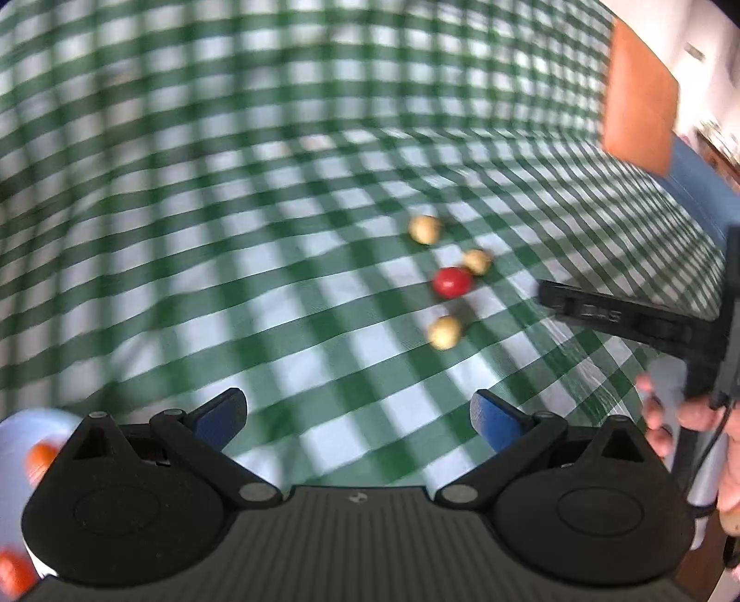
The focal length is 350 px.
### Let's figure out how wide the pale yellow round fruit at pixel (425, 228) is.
0.032 m

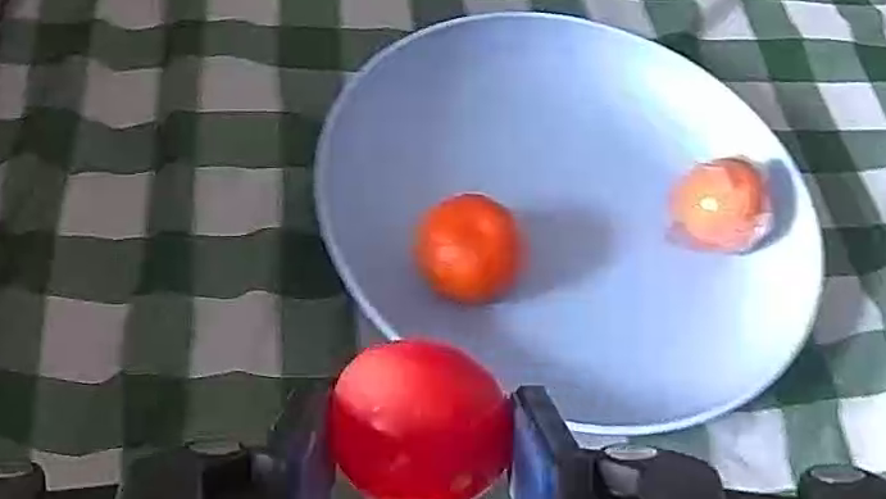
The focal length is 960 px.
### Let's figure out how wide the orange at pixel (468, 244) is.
0.036 m

